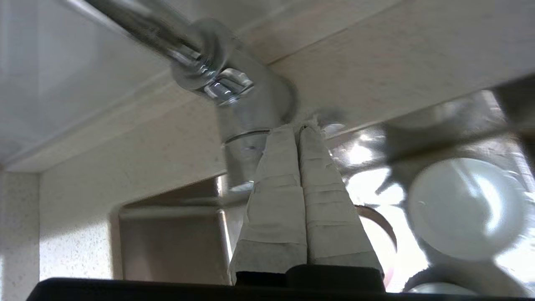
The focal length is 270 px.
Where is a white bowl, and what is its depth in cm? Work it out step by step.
Pixel: (464, 209)
Endpoints: (435, 249), (497, 166)
Span in pixels = sqrt((497 - 435)**2 + (249 - 166)**2) = 104 px
Actual span ~ 13.3 cm
Distance = focal length * actual span / span in pixels = 270 * 13.3 / 104 = 34.5 cm
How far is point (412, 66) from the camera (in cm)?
21.9
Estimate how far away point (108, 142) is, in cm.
39.0
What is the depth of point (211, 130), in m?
0.307
